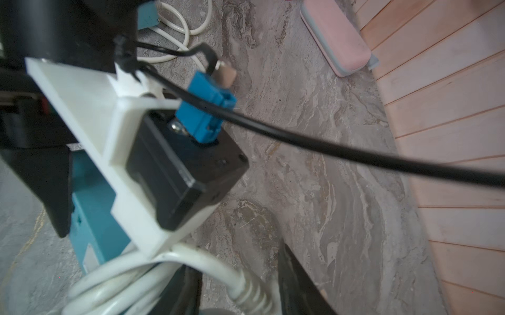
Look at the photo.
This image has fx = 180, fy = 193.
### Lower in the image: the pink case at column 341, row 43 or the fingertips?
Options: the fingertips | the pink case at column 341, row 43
the fingertips

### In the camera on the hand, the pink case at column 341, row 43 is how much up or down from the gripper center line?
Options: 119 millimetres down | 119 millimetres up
119 millimetres up

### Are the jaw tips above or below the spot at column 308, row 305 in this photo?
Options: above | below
above

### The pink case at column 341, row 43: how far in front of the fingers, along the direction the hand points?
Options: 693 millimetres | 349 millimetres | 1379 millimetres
349 millimetres

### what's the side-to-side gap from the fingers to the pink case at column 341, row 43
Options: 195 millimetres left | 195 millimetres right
195 millimetres right

